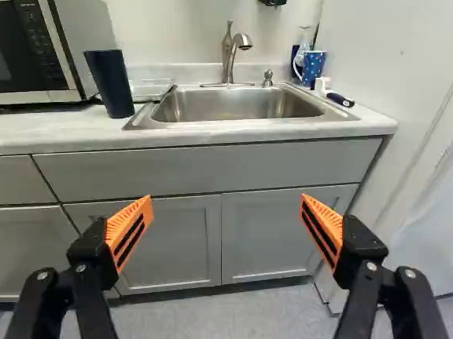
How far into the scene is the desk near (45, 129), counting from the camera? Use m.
Around 0.487 m
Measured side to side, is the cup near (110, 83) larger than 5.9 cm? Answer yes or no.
Yes
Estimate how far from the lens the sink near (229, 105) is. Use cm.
Around 89.2 cm
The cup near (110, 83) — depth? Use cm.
Around 49.2 cm
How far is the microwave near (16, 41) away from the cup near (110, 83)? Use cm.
Around 28.1 cm
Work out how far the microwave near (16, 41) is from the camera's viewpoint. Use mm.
Around 480 mm
